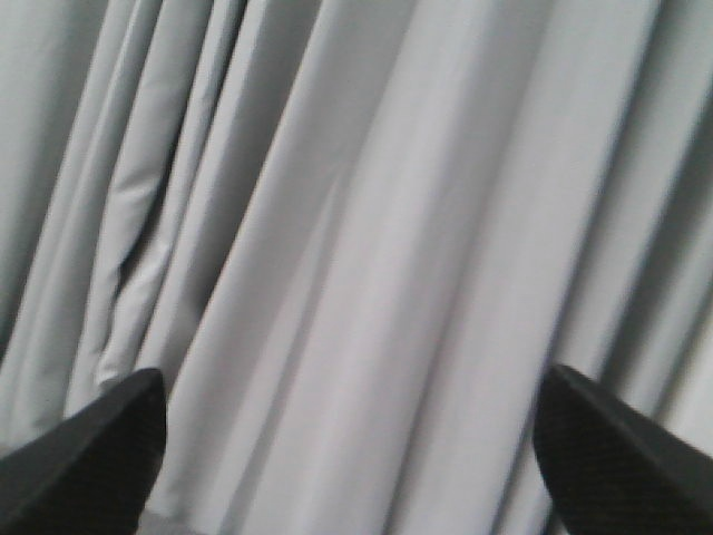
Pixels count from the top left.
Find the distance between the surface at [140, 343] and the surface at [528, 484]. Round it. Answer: roughly 46 centimetres
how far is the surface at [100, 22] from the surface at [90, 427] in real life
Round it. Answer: roughly 71 centimetres
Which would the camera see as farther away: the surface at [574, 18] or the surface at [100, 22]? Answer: the surface at [100, 22]
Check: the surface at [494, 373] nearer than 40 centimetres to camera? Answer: no
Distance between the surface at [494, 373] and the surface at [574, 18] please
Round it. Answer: roughly 39 centimetres
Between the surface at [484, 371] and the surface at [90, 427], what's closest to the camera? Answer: the surface at [90, 427]
